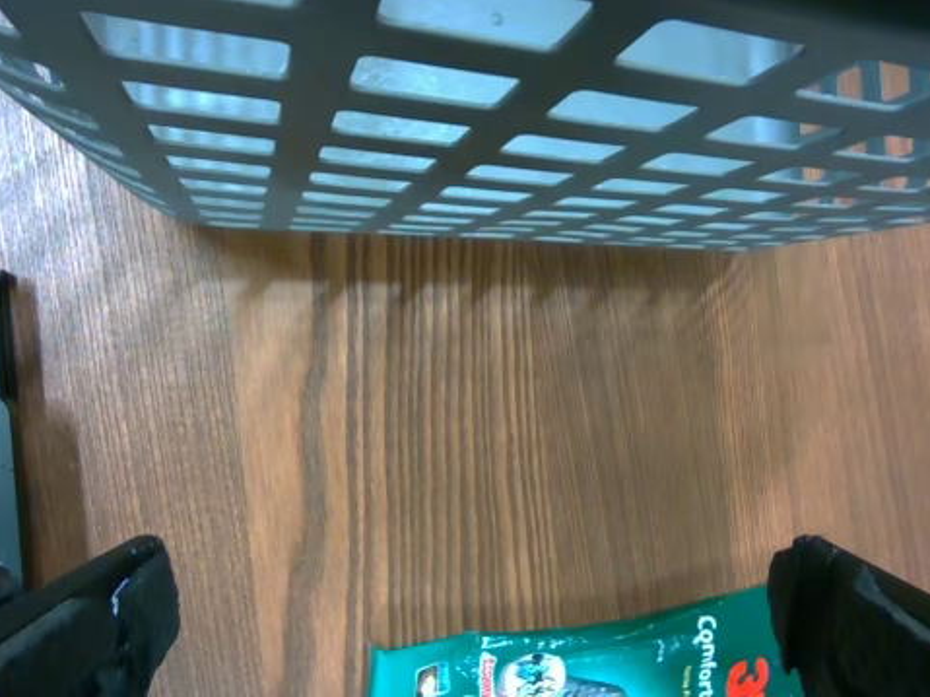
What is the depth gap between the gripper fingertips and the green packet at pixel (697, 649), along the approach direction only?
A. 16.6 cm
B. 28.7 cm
A
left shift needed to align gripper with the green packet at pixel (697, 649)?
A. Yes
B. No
B
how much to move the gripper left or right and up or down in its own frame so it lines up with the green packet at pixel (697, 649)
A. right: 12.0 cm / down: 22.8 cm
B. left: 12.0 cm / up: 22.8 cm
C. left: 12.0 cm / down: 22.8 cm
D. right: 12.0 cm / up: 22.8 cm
A
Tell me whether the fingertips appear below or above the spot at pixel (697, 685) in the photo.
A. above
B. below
A
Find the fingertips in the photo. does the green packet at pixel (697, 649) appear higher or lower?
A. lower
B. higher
A
